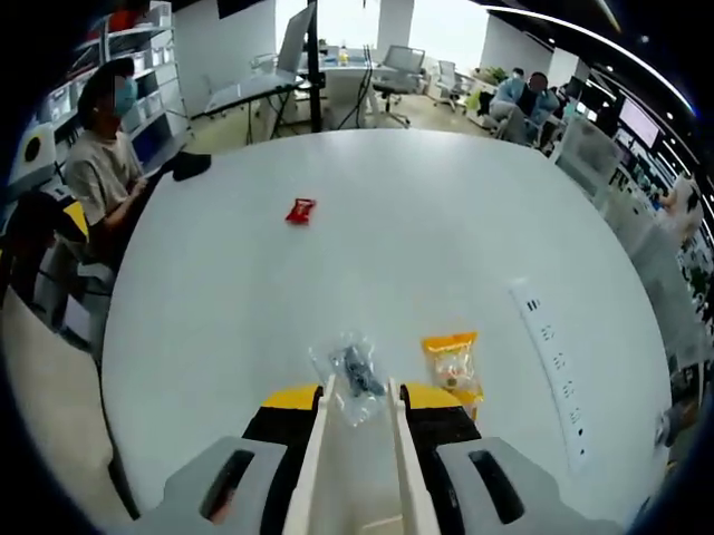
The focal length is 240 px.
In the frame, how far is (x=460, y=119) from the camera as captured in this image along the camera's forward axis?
2.78 meters

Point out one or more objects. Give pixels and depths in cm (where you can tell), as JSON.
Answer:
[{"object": "orange snack packet", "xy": [454, 366], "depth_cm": 18.7}, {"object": "white power strip", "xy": [555, 368], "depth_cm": 20.0}, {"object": "white table", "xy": [223, 301], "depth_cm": 22.7}, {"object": "red wrapped sweet", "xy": [300, 210], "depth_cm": 29.4}, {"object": "person", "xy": [103, 167]}]

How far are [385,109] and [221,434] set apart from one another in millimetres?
2894

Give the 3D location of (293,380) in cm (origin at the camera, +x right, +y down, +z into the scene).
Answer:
(-6.1, 9.4, 19.1)

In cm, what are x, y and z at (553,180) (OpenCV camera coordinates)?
(56.5, -28.2, 48.0)

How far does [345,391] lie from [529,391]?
0.20m

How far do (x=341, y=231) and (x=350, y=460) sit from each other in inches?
9.93

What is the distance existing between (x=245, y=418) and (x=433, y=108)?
162.89 inches

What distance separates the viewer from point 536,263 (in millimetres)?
288

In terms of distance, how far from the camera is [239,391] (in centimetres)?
17.8

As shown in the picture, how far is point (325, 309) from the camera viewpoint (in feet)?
0.76

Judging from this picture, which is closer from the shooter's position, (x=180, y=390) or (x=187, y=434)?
(x=187, y=434)

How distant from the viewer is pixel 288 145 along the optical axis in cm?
42.3

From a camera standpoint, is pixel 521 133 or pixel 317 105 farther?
pixel 521 133

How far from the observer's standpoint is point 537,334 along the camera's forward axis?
225 millimetres

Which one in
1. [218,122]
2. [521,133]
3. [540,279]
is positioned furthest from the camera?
[218,122]

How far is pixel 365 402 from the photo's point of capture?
184 mm

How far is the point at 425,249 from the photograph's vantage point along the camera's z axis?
284 mm
